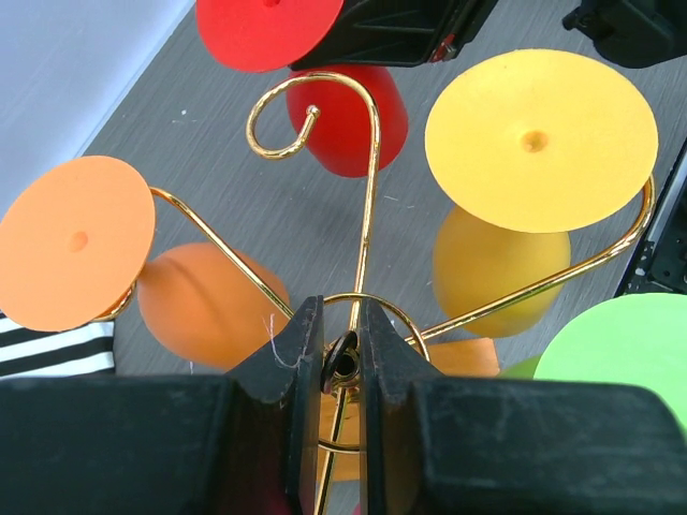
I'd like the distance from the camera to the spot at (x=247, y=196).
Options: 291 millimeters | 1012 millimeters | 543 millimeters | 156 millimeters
543 millimeters
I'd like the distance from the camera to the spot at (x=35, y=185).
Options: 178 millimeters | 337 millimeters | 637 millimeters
178 millimeters
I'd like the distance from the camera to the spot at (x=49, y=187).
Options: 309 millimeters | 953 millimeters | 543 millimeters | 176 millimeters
176 millimeters
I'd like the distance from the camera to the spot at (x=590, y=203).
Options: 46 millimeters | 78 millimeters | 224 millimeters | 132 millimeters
132 millimeters
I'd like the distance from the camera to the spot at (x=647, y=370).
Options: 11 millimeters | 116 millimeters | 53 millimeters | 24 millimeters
116 millimeters
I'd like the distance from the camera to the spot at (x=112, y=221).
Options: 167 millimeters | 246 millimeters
167 millimeters
